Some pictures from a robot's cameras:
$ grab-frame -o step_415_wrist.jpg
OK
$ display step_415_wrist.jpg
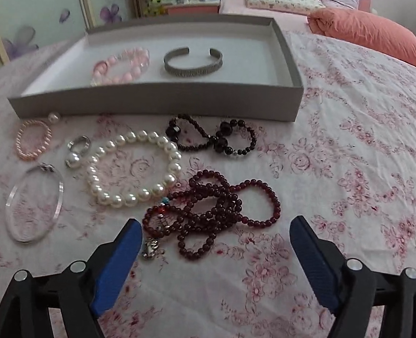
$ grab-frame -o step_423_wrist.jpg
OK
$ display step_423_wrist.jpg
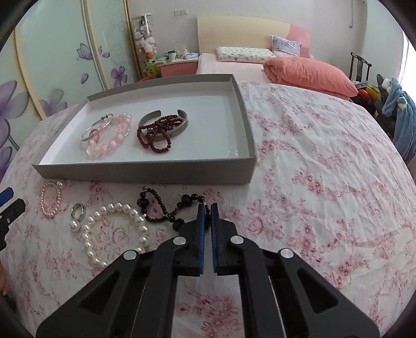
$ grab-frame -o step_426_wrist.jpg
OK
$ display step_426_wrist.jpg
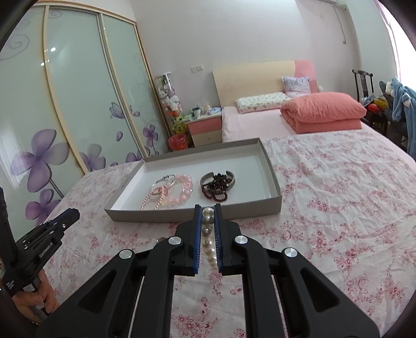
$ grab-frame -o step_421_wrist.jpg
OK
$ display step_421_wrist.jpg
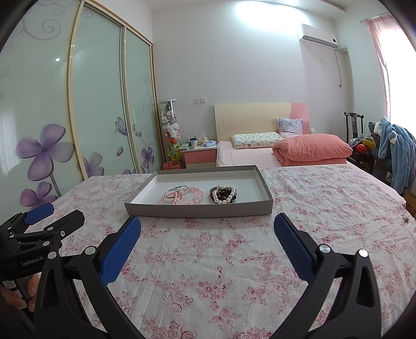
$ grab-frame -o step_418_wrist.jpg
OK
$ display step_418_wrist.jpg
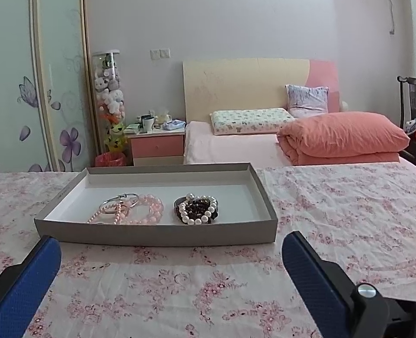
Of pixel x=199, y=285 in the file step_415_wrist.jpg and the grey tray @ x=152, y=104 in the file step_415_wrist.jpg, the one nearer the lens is pixel x=199, y=285 in the file step_415_wrist.jpg.
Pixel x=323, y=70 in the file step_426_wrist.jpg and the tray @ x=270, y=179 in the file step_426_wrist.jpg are 2.659 m apart.
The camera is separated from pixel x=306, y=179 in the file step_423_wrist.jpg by 0.144 m.
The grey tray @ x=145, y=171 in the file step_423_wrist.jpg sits 0.131 m from the camera.
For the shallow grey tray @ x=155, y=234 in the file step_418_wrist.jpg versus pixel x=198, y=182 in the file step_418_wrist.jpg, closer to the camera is the shallow grey tray @ x=155, y=234 in the file step_418_wrist.jpg.
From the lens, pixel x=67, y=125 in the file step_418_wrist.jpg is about 1.858 m away.
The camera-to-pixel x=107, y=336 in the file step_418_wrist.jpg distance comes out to 0.193 m.
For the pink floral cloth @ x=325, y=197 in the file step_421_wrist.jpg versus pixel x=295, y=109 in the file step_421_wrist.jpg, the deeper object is pixel x=295, y=109 in the file step_421_wrist.jpg.
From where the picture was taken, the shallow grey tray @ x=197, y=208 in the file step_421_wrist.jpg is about 0.310 m away.
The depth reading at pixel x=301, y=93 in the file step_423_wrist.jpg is 0.278 m.
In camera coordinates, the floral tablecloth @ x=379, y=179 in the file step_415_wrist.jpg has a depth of 0.137 m.
